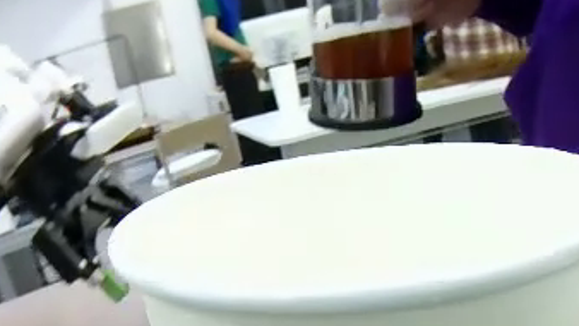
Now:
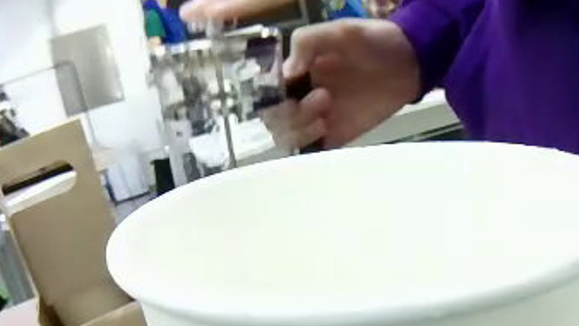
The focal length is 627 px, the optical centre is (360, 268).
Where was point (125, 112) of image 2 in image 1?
[176, 86]
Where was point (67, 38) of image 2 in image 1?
[120, 12]
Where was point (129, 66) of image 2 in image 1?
[180, 41]
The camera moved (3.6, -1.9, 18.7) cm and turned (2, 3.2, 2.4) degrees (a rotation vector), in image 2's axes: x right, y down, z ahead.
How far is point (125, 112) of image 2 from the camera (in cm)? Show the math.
Match in image 1: (176, 86)
Lens distortion: too large to triangulate
Depth ≈ 571.5 cm
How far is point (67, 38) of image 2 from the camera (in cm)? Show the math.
Match in image 1: (120, 12)
Lens distortion: too large to triangulate
Depth ≈ 535.3 cm
